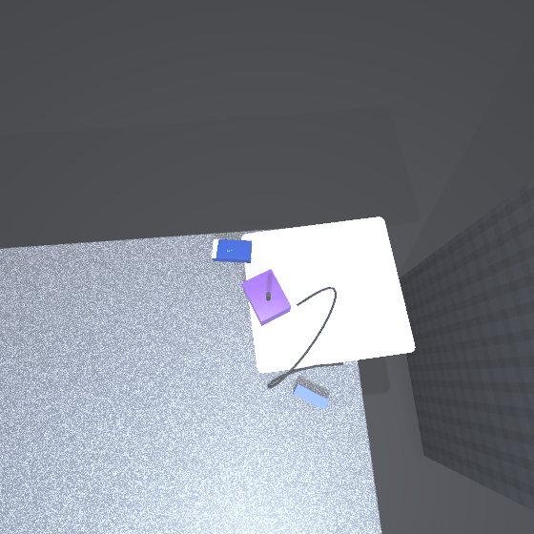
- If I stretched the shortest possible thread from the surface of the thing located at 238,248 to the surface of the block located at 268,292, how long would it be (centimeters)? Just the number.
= 4.4
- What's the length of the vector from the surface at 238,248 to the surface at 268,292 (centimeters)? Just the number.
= 14.2
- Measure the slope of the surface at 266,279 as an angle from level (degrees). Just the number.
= 0
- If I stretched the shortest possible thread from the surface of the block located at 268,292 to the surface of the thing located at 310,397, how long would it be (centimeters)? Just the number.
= 12.9
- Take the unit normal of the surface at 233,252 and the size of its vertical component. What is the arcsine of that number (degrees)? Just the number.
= 90
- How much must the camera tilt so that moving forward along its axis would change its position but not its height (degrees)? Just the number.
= 74
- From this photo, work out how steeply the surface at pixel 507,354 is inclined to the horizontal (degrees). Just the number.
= 90
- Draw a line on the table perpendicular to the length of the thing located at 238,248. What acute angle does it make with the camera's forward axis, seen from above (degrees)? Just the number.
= 3
